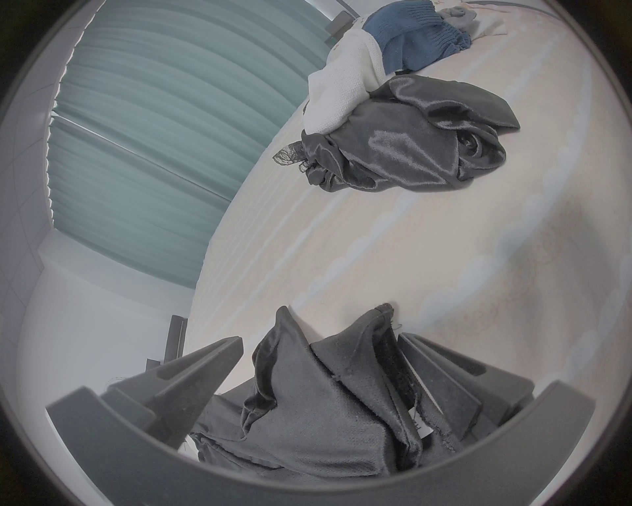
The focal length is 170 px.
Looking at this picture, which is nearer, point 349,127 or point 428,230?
point 428,230

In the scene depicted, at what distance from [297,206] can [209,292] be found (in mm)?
551

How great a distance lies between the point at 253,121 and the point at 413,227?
1468mm

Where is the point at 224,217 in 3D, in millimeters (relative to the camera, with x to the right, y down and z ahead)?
(-675, -263, 1157)

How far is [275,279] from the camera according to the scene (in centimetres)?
23.8

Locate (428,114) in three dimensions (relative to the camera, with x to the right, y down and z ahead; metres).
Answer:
(0.080, -0.097, 0.086)

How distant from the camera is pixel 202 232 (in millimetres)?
1630

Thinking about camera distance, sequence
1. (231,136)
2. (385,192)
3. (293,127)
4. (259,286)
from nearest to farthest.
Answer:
(385,192)
(259,286)
(293,127)
(231,136)

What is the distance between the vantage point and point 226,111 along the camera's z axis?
0.953 metres

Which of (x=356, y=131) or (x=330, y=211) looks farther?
(x=330, y=211)

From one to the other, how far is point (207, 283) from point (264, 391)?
714 millimetres

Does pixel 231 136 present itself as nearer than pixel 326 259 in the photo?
No

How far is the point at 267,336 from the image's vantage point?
186mm

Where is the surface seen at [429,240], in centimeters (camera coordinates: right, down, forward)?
(7.7, -0.8, 10.3)

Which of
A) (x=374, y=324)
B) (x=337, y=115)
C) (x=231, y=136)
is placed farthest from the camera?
(x=231, y=136)

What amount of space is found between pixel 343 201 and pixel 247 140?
1397mm

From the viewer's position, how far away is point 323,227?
0.197 meters

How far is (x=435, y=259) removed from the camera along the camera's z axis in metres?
0.096

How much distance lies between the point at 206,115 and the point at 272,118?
51.1cm

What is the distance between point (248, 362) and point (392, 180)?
28.7cm

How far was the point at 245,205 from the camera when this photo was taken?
64.2 cm

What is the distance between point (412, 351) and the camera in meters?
0.073

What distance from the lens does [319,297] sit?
0.529 ft
